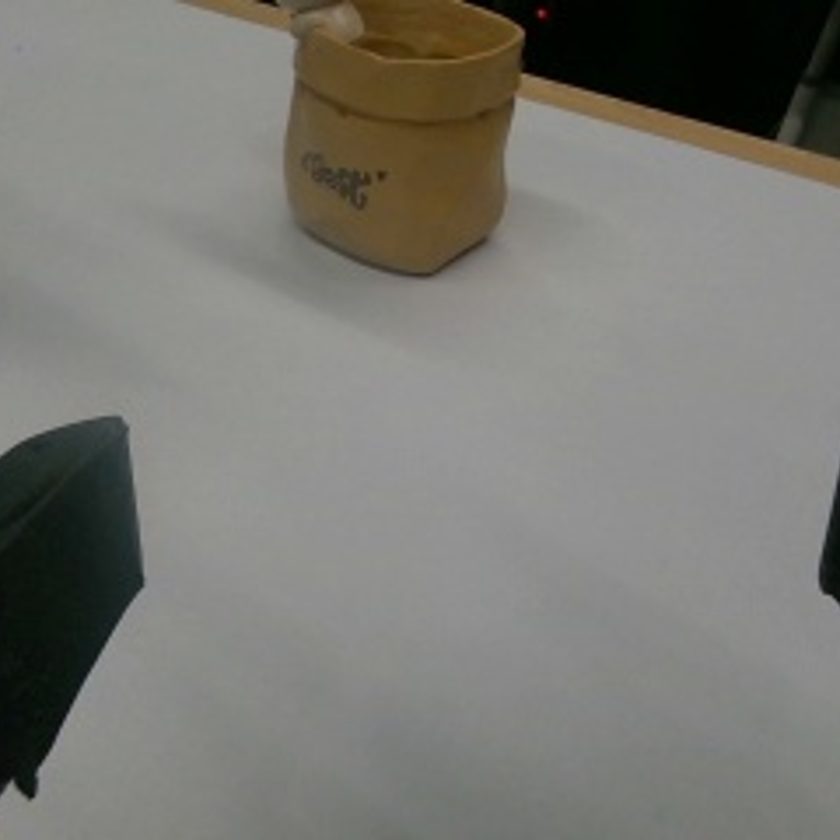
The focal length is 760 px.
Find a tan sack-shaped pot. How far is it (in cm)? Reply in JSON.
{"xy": [404, 96], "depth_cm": 23.4}
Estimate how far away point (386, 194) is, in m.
0.256
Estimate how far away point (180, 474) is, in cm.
20.4
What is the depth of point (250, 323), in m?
0.255
